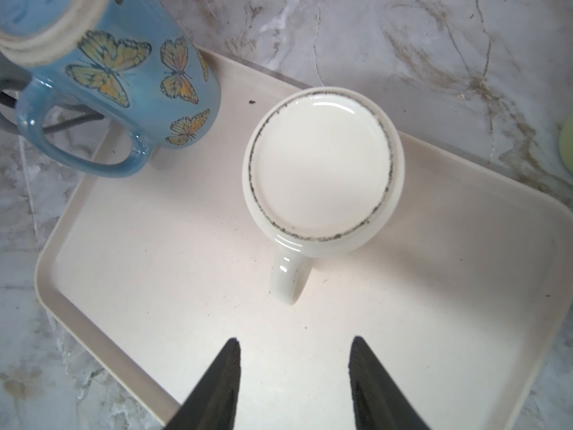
**how about the point at (471, 140), is it farther than 26 centimetres from the camera**
no

**how about the point at (82, 34), is it farther than 25 centimetres from the camera**
no

**how about the point at (534, 110), is it farther than 9.1 centimetres from the camera**
yes

